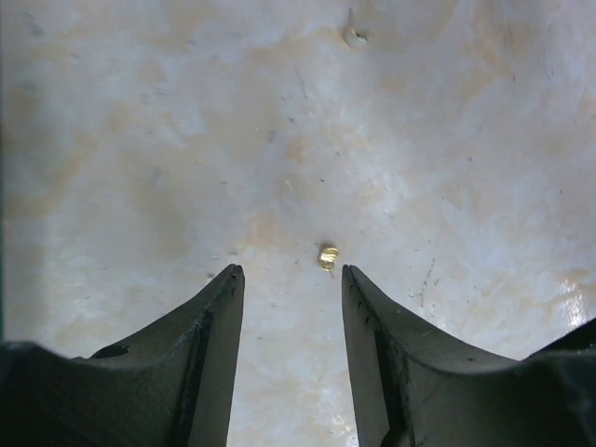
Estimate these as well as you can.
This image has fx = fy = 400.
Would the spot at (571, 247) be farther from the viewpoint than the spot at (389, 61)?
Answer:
Yes.
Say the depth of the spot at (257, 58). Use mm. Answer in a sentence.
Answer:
The distance between the camera and the spot at (257, 58) comes out to 197 mm.
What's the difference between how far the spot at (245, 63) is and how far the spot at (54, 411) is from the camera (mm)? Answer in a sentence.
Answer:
Measured from the camera, the spot at (245, 63) sits behind the spot at (54, 411) by 159 mm.
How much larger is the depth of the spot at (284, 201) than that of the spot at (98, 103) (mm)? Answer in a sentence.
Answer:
Seen from the camera, the spot at (284, 201) lies further off than the spot at (98, 103) by about 32 mm.
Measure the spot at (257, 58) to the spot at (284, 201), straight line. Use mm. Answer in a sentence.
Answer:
The spot at (257, 58) and the spot at (284, 201) are 74 mm apart.
